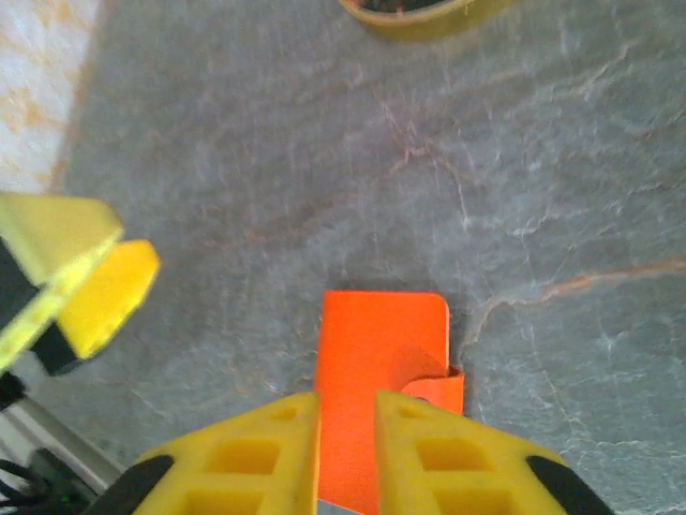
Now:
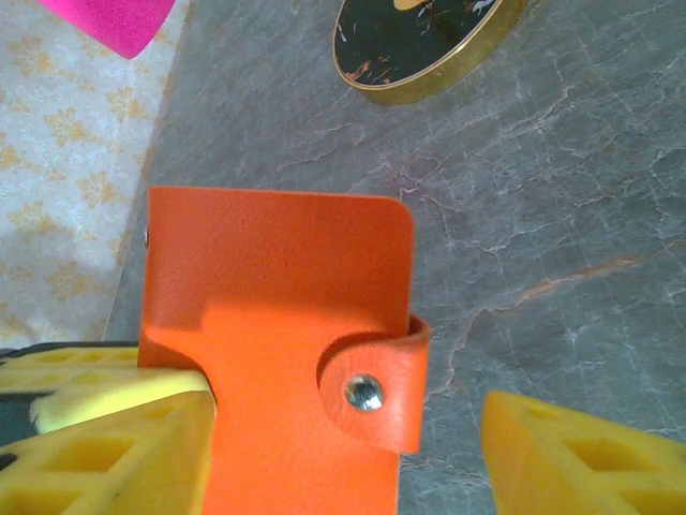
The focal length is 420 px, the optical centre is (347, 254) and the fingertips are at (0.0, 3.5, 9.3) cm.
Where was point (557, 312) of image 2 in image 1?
[593, 313]
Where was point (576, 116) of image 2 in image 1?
[634, 82]
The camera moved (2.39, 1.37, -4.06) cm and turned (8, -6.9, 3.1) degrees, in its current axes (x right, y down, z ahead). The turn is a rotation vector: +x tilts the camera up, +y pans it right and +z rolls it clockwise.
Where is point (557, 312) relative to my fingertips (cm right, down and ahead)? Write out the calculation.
In image 1: (593, 313)
Lens distortion: small
Corrected for the turn = (593, 313) rotated by (-8, 6.9, -3.1) degrees = (680, 366)
Parallax in x = 680 − 557 = 123 px
Pixels from centre = 680 − 347 = 333 px
Depth = (focal length × move right − pixels from centre × move ahead) ÷ parallax = (420 × 2.39 − 333 × (-4.06)) ÷ 123 = (1003.8 − (-1351.98)) ÷ 123 = 2355.78 ÷ 123 = 19.2 cm
Right of the camera ≈ 9.8 cm
Down from the camera ≈ 2.7 cm
From the fingertips = (right, down, depth) − fingertips = (9.8, 2.7, 19.2) − (0.0, 3.5, 9.3) = (9.8, -0.8, 9.9) cm
Would the fingertips close on that exact spot? no
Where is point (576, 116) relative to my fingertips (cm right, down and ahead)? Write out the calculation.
In image 1: (634, 82)
Lens distortion: small
Corrected for the turn = (634, 82) rotated by (-8, 6.9, -3.1) degrees = (689, 118)
Parallax in x = 689 − 576 = 113 px
Pixels from centre = 689 − 347 = 342 px
Depth = (focal length × move right − pixels from centre × move ahead) ÷ parallax = (420 × 2.39 − 342 × (-4.06)) ÷ 113 = (1003.8 − (-1388.52)) ÷ 113 = 2392.32 ÷ 113 = 21.2 cm
Right of the camera = (x − centre x) × depth ÷ focal length = (576 − 347) × 21.2 ÷ 420 = 11.6 cm
Down from the camera = (y − centre y) × depth ÷ focal length = (116 − 254) × 21.2 ÷ 420 = -7.0 cm
From the fingertips = (right, down, depth) − fingertips = (11.6, -7.0, 21.2) − (0.0, 3.5, 9.3) = (11.6, -10.5, 11.9) cm
Would the fingertips close on that exact spot? no
